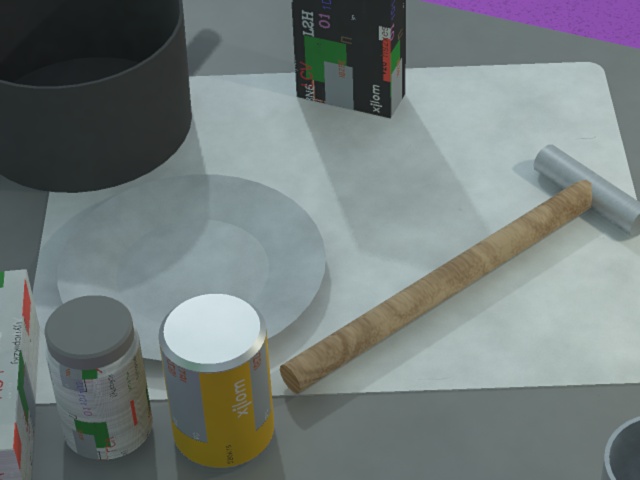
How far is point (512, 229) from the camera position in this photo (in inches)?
48.67

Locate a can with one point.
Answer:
(217,379)

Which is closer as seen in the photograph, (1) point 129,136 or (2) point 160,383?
(2) point 160,383

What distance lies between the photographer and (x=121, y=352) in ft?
3.430

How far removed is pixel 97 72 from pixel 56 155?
17.2 cm

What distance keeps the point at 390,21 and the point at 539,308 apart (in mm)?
286

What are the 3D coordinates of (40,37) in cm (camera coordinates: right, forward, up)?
(-26.1, 143.3, 18.9)

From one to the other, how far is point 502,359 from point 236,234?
0.827 ft

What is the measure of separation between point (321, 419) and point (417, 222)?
0.226 m

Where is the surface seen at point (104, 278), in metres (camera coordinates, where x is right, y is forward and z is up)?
(-0.173, 1.236, -0.031)

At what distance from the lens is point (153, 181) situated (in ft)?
4.303

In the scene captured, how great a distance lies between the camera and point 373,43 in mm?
1335

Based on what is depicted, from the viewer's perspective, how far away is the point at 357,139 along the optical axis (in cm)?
136.6

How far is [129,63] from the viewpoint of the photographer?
1453 millimetres

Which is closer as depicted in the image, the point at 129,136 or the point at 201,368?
the point at 201,368

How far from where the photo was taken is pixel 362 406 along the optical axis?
1.140 m

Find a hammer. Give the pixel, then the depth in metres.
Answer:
(470, 265), 1.211 metres

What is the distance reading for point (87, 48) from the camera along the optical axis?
1455 mm

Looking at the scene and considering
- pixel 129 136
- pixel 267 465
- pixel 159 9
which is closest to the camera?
pixel 267 465
